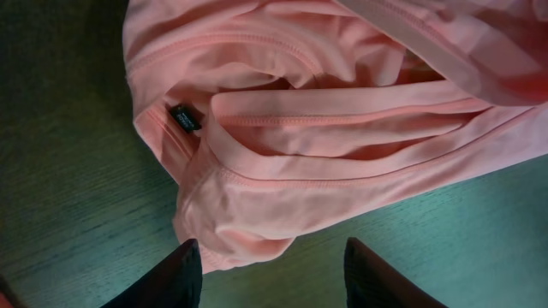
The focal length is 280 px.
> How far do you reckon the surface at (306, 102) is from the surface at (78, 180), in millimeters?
Roughly 145 mm.
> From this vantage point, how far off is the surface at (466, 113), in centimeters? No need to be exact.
Roughly 19 cm.
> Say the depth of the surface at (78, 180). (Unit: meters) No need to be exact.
Roughly 0.17 m.
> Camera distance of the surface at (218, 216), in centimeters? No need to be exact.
Roughly 16 cm.
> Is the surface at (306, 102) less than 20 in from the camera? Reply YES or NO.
YES.
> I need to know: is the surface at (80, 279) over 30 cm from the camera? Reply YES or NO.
NO.
